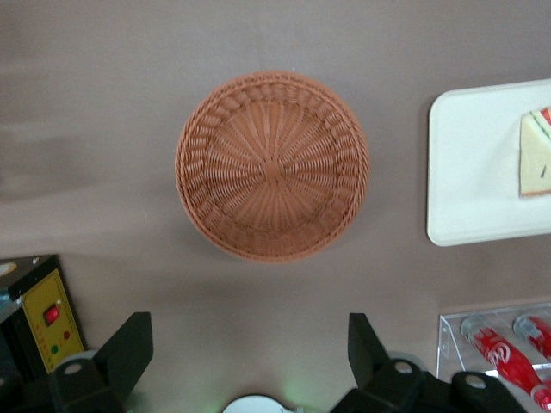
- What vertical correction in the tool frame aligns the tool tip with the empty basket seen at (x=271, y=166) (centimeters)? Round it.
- Up: 6 cm
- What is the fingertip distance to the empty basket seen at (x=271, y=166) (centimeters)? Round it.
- About 40 cm
